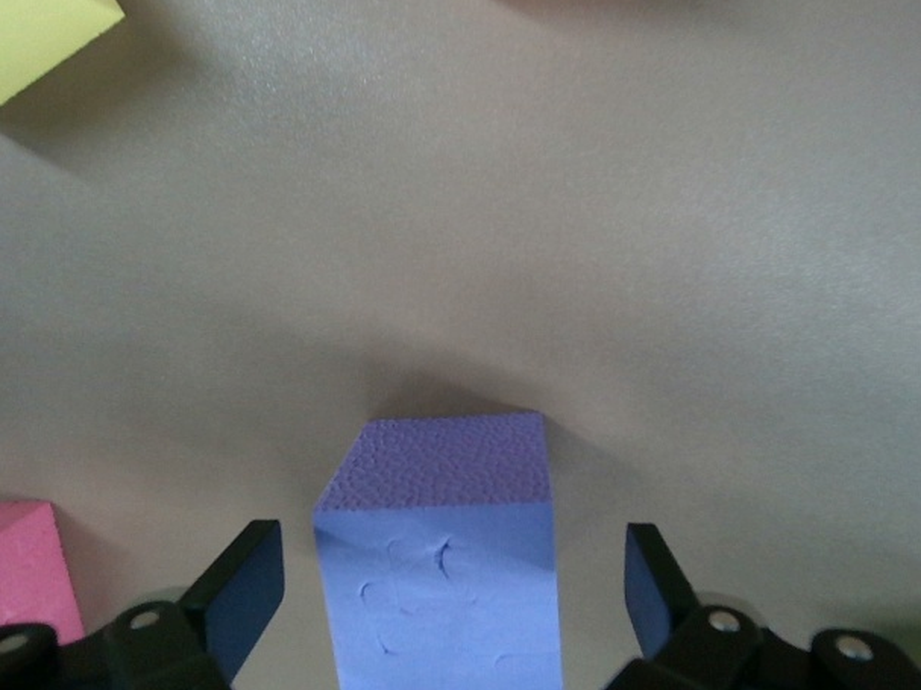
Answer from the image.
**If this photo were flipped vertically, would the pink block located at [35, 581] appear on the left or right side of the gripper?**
Left

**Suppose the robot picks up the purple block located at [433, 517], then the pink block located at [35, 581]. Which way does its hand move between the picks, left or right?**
Left

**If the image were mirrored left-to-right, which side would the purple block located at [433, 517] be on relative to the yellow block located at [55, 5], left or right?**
Left

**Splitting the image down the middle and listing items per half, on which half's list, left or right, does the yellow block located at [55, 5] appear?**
Left

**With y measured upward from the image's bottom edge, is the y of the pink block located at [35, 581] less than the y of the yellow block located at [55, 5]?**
Yes

